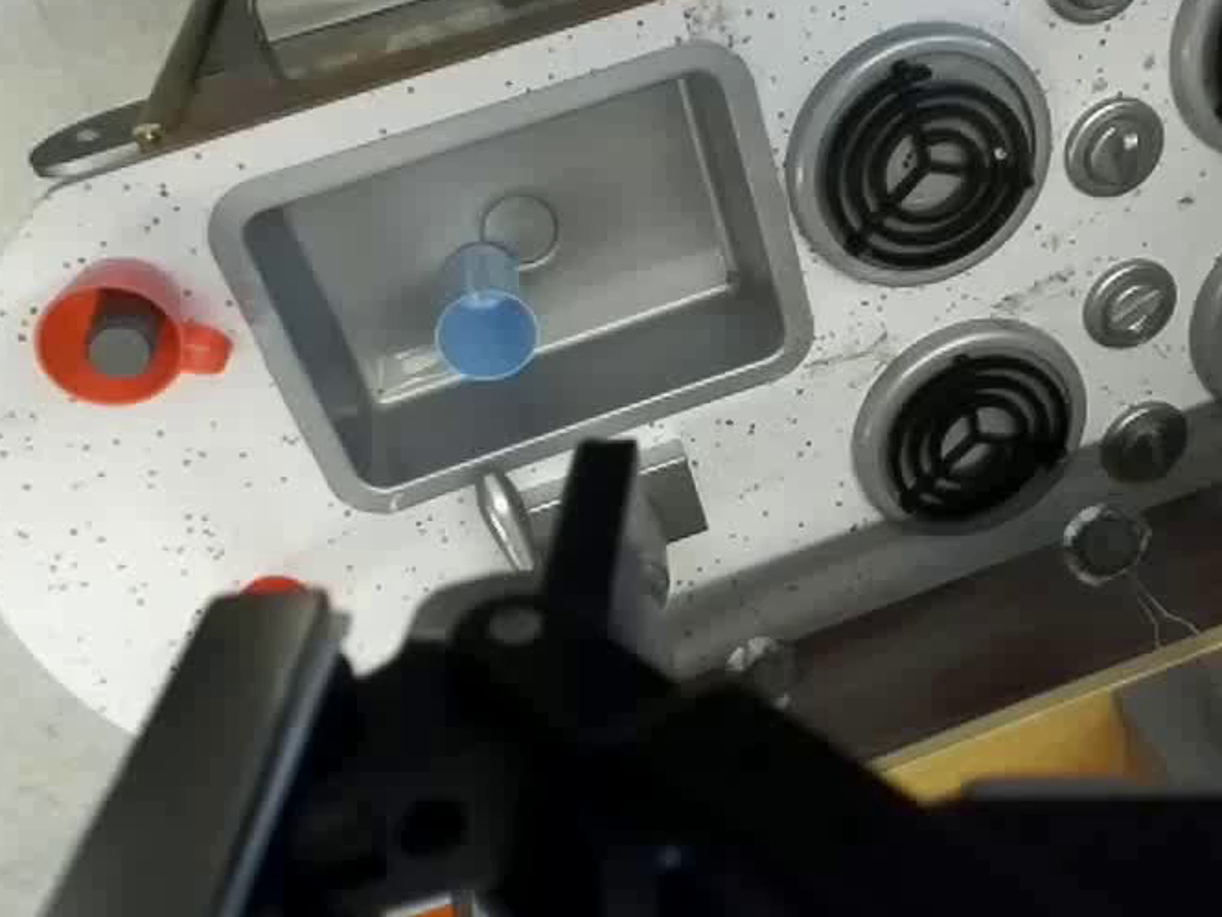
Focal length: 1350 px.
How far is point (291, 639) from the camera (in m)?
0.108
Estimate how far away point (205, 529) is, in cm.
65.0
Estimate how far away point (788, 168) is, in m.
0.643
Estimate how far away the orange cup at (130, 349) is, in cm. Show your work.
Actual span ≈ 5.6 cm
Edge pixels: (68, 287), (167, 386)
Span in the image = √((167 − 68)² + (386 − 287)²) = 140 px
Distance = focal length × actual span ÷ span in the image = 1350 × 5.6 ÷ 140 = 54.0 cm
